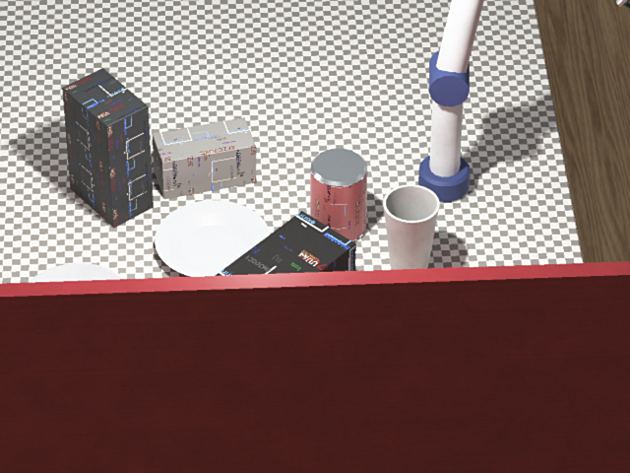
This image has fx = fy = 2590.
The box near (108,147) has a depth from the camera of 332 cm.
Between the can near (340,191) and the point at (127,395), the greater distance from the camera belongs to the can near (340,191).
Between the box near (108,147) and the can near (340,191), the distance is 30 cm.
